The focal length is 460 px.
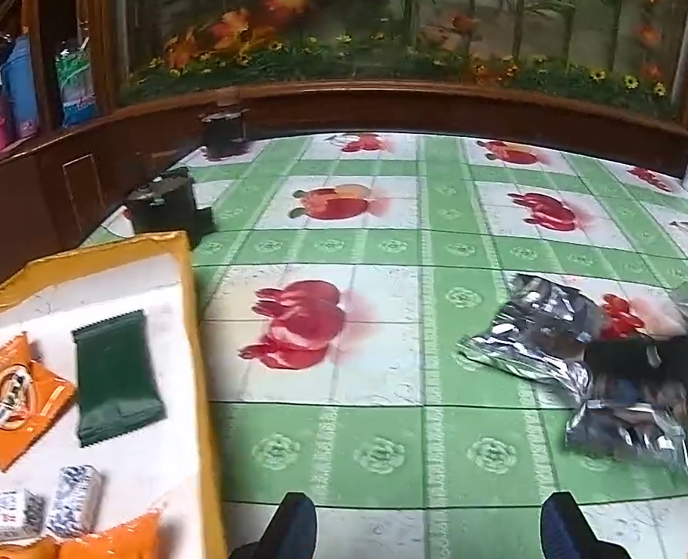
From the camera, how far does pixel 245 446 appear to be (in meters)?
0.207

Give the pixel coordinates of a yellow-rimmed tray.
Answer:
[192, 354]

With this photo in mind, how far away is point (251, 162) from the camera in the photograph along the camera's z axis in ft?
1.861

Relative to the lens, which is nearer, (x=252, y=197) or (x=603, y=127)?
(x=252, y=197)

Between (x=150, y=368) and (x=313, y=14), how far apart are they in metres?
1.204

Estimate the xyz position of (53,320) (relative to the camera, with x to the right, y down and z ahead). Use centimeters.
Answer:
(-21.0, 1.7, 28.6)

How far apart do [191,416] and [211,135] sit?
0.463 meters

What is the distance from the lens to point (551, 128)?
46.92 inches

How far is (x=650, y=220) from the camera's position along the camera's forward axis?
42.4cm

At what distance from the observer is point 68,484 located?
17.1cm

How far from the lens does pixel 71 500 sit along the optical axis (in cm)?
16.6

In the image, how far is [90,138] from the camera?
1.239 meters

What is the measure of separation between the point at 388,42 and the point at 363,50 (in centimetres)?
7.4

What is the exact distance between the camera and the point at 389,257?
345 millimetres

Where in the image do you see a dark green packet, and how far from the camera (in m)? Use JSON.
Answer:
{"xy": [117, 369], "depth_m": 0.243}

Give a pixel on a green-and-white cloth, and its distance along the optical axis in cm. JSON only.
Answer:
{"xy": [433, 295], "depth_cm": 30.2}

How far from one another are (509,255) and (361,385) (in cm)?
17.8

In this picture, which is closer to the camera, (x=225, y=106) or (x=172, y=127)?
(x=225, y=106)

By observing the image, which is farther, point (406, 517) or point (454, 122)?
point (454, 122)

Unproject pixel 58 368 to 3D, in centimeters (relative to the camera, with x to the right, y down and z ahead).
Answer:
(-18.2, 4.3, 24.8)
